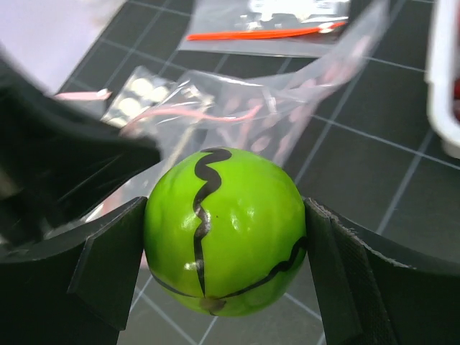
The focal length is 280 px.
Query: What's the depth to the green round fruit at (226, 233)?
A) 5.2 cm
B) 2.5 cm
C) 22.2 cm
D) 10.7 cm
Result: D) 10.7 cm
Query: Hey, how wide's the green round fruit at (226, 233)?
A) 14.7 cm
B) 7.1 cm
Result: B) 7.1 cm
